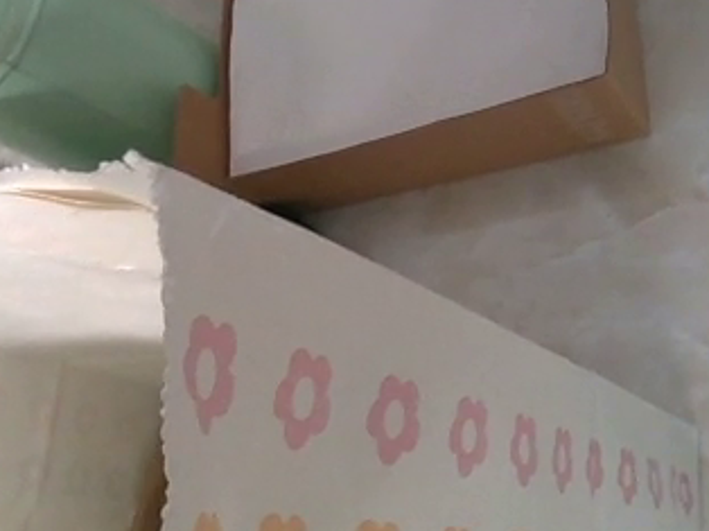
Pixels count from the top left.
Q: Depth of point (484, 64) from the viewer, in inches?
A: It's 15.4 inches away.
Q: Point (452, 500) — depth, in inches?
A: 5.8 inches, roughly.
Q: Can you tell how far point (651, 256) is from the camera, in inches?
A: It's about 13.6 inches away.
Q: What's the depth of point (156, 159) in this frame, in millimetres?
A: Its depth is about 457 millimetres.
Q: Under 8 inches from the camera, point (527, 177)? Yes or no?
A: No
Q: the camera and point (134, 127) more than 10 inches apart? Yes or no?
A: Yes
